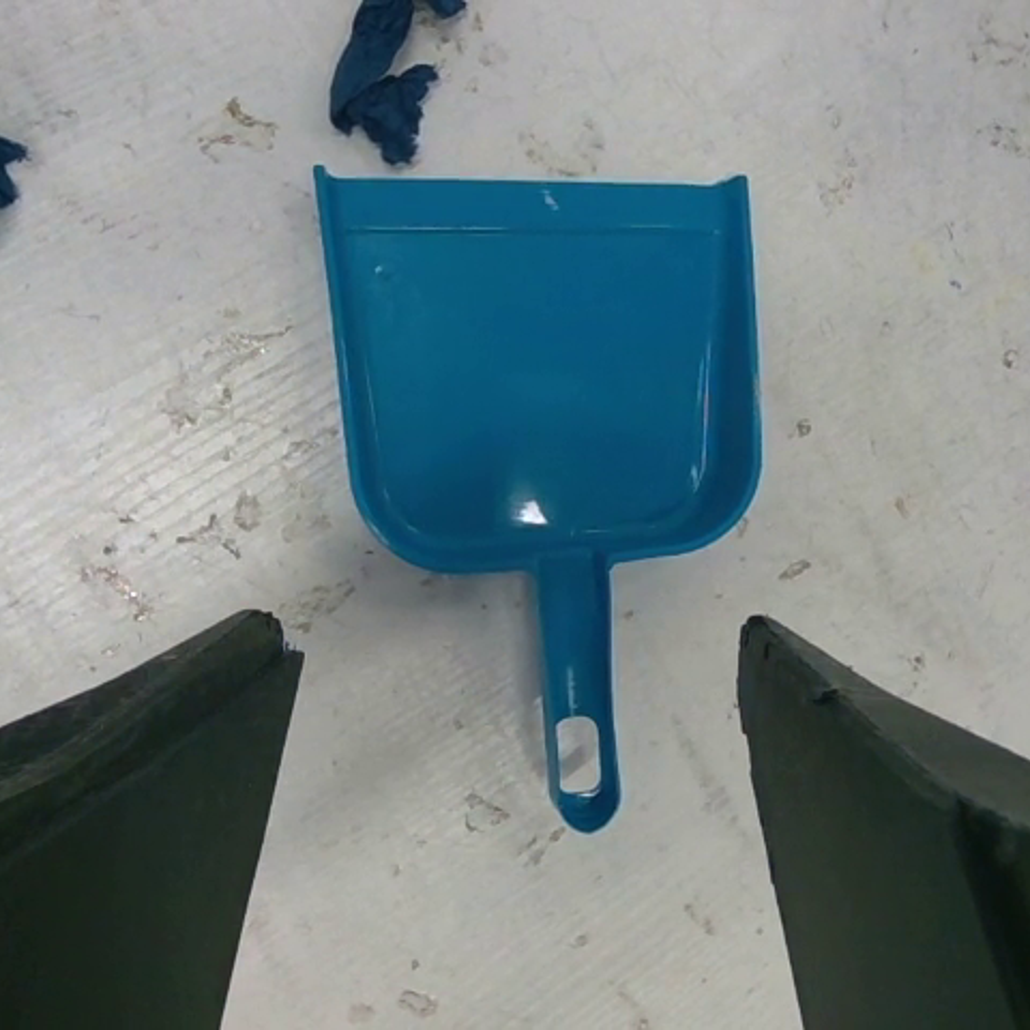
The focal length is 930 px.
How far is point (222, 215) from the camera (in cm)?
25.6
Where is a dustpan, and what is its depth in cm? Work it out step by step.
Pixel: (537, 365)
Opposite edges: (531, 181), (571, 827)
Size in pixels = √((571 − 531)² + (827 − 181)²) = 647 px
True size ≈ 18.4 cm
Depth = focal length × true size ÷ size in pixels = 930 × 18.4 ÷ 647 = 26.4 cm
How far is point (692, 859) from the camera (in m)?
0.292
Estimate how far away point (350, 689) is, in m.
0.268
